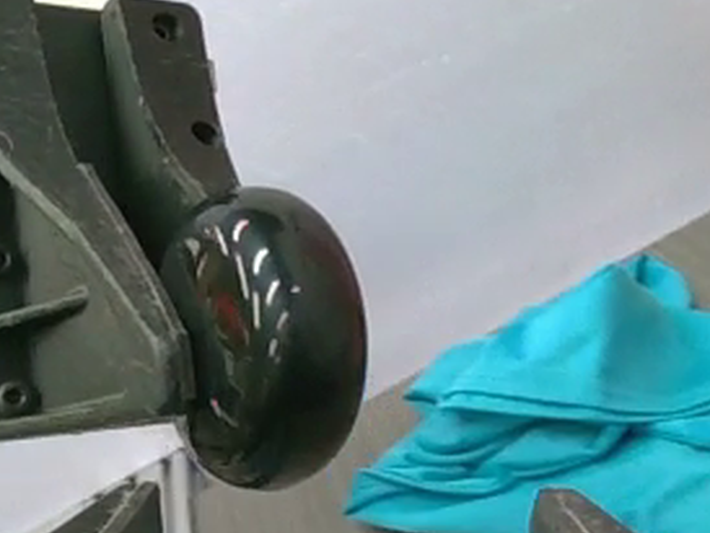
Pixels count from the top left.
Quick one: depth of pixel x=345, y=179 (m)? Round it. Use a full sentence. In this image, the depth of pixel x=345, y=179 is roughly 0.71 m.
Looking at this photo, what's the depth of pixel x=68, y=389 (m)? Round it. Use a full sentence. The camera sees pixel x=68, y=389 at a depth of 0.20 m.
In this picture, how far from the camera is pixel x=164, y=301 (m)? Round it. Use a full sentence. In this image, the depth of pixel x=164, y=301 is roughly 0.17 m.
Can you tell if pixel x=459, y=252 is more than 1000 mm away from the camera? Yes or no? no
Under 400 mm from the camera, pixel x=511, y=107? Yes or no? no
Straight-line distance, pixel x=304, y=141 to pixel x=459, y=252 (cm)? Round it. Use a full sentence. The vector from pixel x=304, y=141 to pixel x=459, y=252 has a length of 14 cm.
